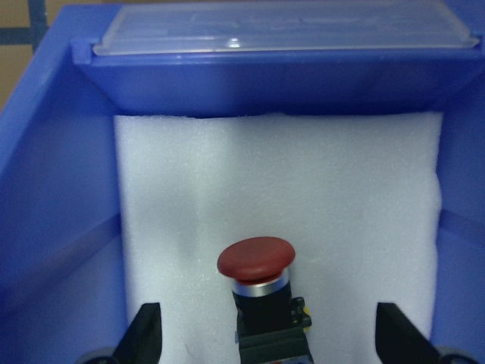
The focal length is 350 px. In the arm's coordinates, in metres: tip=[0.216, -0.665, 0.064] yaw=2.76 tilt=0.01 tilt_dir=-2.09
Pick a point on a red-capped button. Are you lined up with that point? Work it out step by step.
Red-capped button: pixel (255, 261)
Spot straight below the gripper: (271, 306)
Error right in the image ~ -0.007 m
Error up in the image ~ 0.022 m
Image right, in the arm's axes = (cos(yaw), sin(yaw)) = (cos(2.76), sin(2.76)) = (-0.928, 0.372)
Image up, in the arm's axes = (-sin(yaw), cos(yaw)) = (-0.372, -0.928)
Move = error right * image right + error up * image up = -0.007 * (-0.928, 0.372) + 0.022 * (-0.372, -0.928) = (-0.002, -0.023) m
Target = tip + move = (0.216, -0.665) + (-0.002, -0.023) = (0.214, -0.688) m
Length of the move = sqrt((-0.002)**2 + (-0.023)**2) = 0.023 m
Lined up (within 0.02 m)? 0.023 >= 0.02, so no
